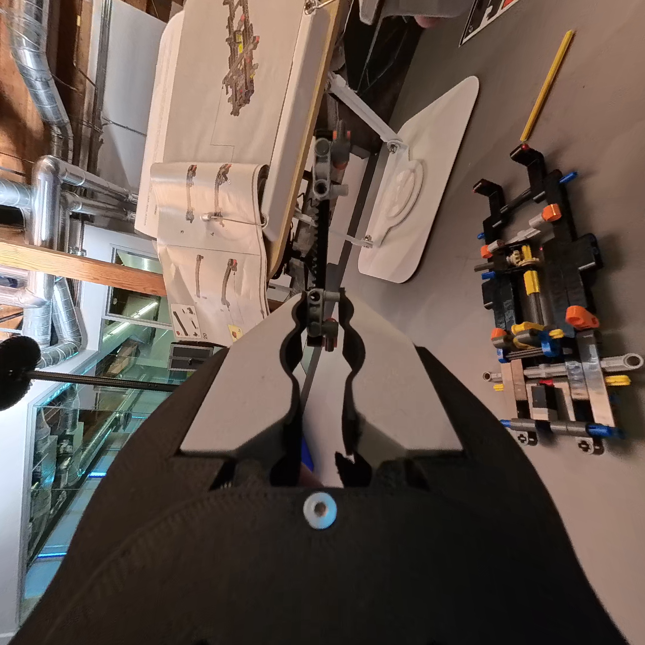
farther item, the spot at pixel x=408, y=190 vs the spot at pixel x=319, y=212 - the spot at pixel x=408, y=190
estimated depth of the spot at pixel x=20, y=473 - 2.74 metres
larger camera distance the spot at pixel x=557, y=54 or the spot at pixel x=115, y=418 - the spot at pixel x=115, y=418
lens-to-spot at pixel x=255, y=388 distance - 0.08 metres
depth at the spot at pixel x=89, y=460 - 4.73 metres
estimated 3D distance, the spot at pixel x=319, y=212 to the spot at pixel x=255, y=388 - 0.08 metres
